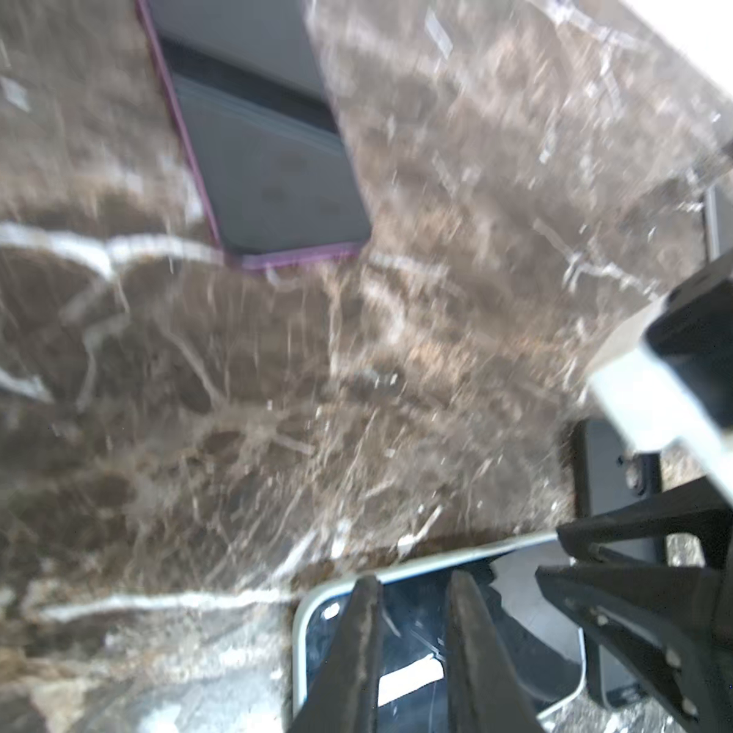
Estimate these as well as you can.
Q1. How far away along the pointing direction is the phone at (232, 52) from the gripper fingertips?
A1. 156 mm

Q2. Does the end effector have to travel left to line up with the phone at (232, 52)? Yes or no?
A2. yes

Q3. Up or down from the gripper's aim in the wrist cam: how far to the phone at (232, 52)?
A3. 122 mm up

